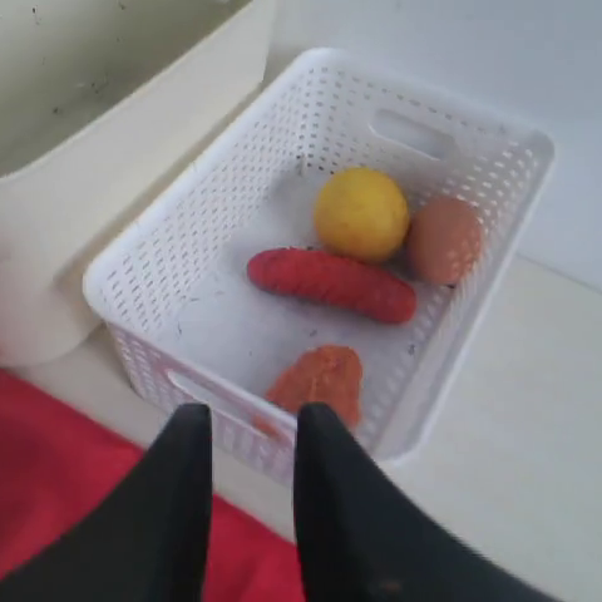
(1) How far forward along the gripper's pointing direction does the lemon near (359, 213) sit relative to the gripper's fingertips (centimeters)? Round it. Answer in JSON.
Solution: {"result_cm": 23}
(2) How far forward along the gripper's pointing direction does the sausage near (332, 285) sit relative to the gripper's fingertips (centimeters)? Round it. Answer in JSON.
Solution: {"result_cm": 21}
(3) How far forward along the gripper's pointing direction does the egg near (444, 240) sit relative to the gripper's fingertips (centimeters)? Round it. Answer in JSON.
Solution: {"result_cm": 22}
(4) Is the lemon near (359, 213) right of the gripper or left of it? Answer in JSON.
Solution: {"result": "right"}
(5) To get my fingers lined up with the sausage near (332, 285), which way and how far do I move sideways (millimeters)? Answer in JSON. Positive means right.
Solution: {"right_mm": 47}
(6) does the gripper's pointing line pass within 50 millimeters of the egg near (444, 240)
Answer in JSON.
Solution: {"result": false}
